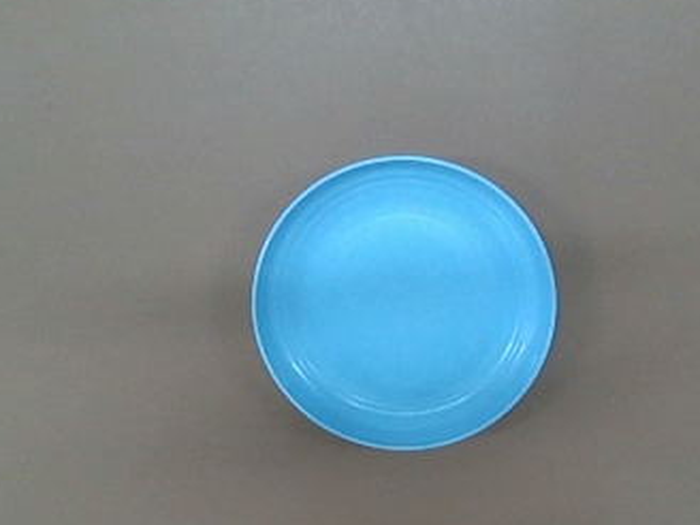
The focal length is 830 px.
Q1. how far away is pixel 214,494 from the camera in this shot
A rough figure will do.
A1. Approx. 60 centimetres.

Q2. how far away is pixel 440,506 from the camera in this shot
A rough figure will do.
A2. Approx. 59 centimetres.

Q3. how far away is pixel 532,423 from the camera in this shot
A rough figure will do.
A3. Approx. 57 centimetres.

